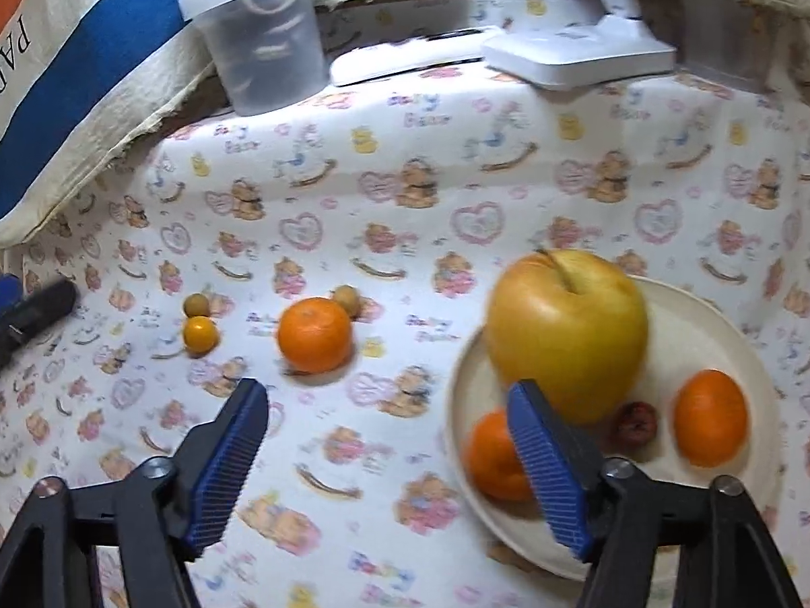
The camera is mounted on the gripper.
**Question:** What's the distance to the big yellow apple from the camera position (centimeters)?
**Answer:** 16.9 centimetres.

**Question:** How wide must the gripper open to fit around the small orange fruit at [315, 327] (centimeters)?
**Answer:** 4.9 centimetres.

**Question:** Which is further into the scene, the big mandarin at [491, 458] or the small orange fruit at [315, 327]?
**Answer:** The small orange fruit.

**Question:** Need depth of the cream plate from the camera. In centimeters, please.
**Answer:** 21.2 centimetres.

